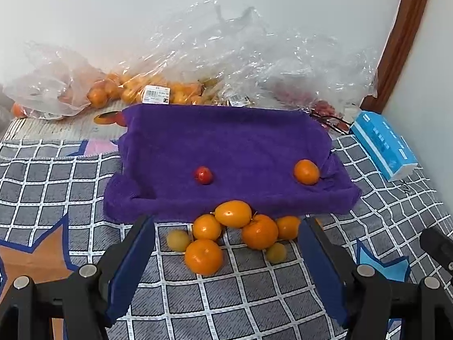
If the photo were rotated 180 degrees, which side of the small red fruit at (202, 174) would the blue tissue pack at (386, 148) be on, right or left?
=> left
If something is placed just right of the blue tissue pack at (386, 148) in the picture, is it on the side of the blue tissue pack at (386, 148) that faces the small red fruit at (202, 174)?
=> no
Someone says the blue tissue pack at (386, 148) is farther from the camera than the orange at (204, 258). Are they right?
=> yes
